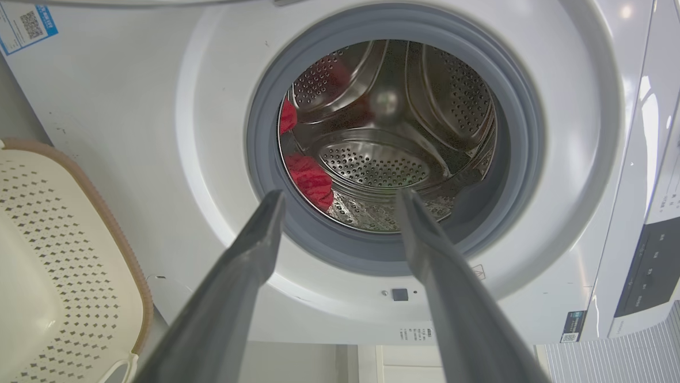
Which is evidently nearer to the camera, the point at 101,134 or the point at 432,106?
the point at 101,134

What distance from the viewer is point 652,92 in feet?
0.806

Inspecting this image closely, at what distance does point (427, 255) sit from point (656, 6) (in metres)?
0.333

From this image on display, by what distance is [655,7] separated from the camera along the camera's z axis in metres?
0.215

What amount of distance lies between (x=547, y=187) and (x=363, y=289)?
0.286 metres

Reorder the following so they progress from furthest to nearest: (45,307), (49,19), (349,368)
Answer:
(349,368)
(45,307)
(49,19)

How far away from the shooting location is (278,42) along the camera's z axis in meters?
0.300

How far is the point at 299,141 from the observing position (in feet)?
2.538

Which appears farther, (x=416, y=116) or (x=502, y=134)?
(x=416, y=116)

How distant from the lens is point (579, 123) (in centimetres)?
28.0

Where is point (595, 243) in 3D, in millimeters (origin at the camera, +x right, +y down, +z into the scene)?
(302, 62, 325)

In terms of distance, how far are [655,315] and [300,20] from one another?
1.995 ft

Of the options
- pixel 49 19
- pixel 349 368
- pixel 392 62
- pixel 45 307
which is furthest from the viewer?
pixel 349 368

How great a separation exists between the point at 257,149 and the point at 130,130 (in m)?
0.163

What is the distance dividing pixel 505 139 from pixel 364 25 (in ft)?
0.654

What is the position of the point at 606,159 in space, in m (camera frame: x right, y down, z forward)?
(0.279, -0.033, 0.283)

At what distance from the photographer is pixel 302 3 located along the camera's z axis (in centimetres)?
27.8

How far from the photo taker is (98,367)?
35.6 cm

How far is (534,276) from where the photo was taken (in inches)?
14.23

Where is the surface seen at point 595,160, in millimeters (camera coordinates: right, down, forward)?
(274, -33, 292)

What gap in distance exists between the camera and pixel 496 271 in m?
0.387

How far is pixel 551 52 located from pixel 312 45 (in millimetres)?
234
